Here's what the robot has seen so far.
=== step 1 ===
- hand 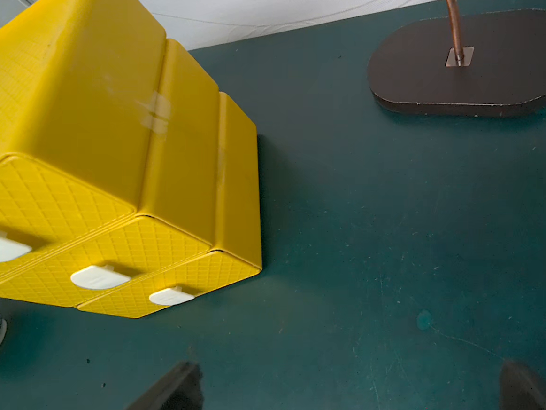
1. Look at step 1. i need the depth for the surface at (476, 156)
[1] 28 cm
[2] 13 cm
[1] 28 cm
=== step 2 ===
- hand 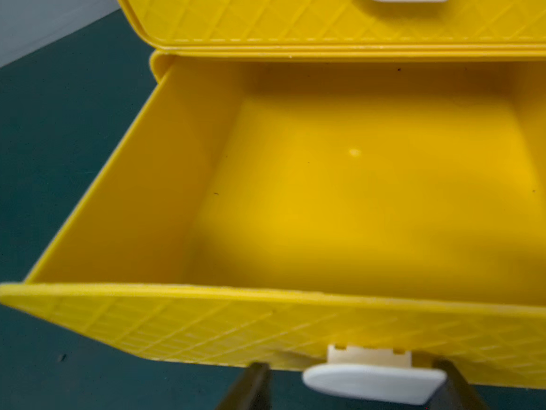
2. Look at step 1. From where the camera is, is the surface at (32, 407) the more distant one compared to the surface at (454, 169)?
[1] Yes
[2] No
[1] Yes
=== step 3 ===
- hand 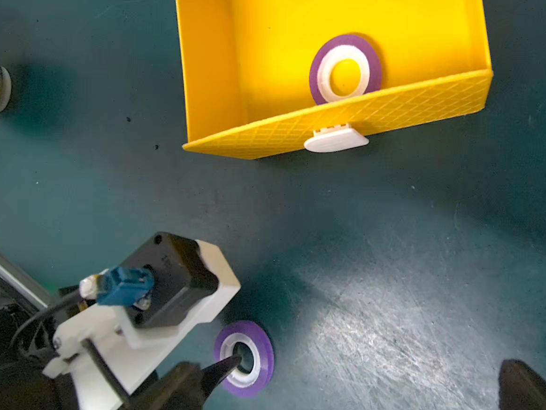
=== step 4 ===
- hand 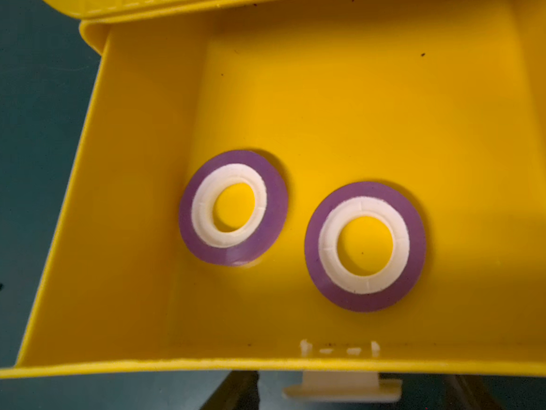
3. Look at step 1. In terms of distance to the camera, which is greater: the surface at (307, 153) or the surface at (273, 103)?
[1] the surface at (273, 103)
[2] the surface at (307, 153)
[1] the surface at (273, 103)
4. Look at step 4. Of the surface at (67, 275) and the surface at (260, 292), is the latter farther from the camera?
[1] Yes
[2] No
[1] Yes
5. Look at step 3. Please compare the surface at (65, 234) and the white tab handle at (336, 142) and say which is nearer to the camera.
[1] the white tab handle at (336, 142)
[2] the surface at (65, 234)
[1] the white tab handle at (336, 142)
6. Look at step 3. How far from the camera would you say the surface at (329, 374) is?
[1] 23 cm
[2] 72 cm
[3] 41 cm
[1] 23 cm
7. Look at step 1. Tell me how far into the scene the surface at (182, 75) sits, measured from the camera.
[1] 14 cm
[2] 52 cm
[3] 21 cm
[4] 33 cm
[4] 33 cm
